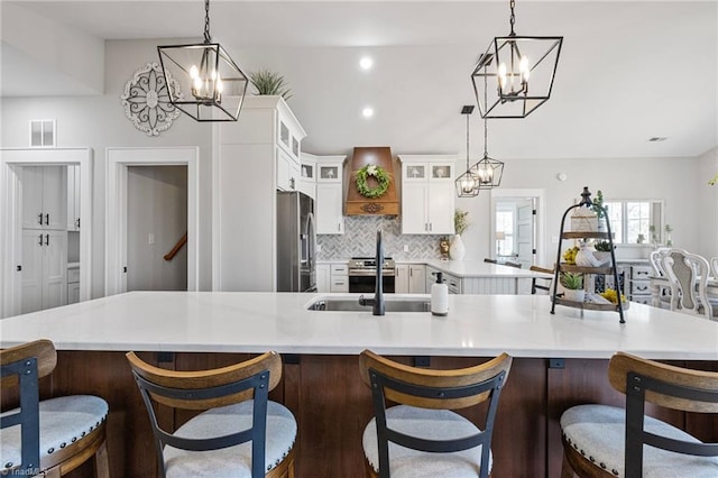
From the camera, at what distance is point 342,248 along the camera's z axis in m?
6.00

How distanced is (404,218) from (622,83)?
3398 mm

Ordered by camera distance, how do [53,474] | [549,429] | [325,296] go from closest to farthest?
[53,474]
[549,429]
[325,296]

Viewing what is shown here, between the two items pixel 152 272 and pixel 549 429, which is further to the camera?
pixel 152 272

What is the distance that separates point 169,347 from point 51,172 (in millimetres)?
4259

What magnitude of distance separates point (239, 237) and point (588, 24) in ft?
12.5

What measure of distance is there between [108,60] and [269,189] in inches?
79.6

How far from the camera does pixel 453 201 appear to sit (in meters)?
5.63

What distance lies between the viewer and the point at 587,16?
111 inches

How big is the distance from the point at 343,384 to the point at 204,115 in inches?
119

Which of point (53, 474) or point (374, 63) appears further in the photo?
point (374, 63)

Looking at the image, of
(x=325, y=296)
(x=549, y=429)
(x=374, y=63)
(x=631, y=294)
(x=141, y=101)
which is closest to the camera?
(x=549, y=429)

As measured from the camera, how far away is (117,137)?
129 inches

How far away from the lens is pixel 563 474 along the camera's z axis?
3.77 feet

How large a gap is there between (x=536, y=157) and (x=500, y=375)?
19.9 feet

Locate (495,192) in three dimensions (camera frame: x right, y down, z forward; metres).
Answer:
(2.47, -0.84, 5.94)

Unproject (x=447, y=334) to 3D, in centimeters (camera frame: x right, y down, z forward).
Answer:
(34, 37, 128)

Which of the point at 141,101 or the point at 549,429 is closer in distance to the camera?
the point at 549,429

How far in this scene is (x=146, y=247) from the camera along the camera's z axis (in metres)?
4.02

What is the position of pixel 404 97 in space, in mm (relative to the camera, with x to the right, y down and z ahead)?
(610, -1906, 4406)

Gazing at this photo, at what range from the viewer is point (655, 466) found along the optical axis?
2.97ft

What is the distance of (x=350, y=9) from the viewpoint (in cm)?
278

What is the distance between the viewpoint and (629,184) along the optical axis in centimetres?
595
